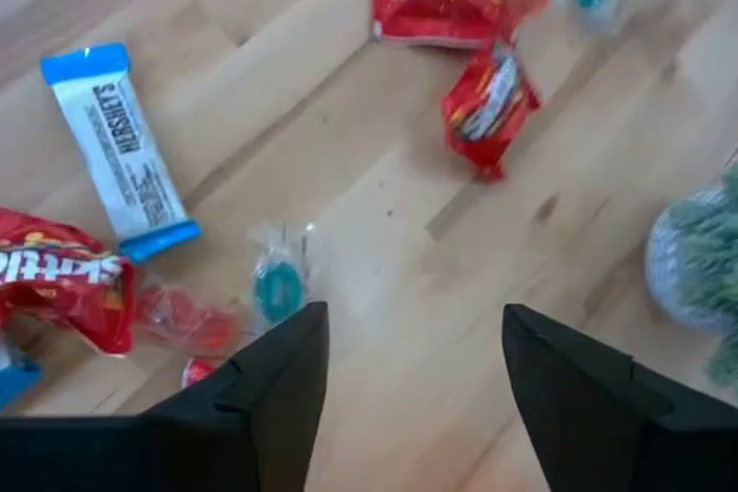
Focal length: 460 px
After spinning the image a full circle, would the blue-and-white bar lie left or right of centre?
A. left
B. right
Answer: A.
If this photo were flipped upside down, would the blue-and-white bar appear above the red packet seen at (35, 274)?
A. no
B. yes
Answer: A.
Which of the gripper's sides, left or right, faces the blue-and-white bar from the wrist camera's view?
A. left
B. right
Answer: A.
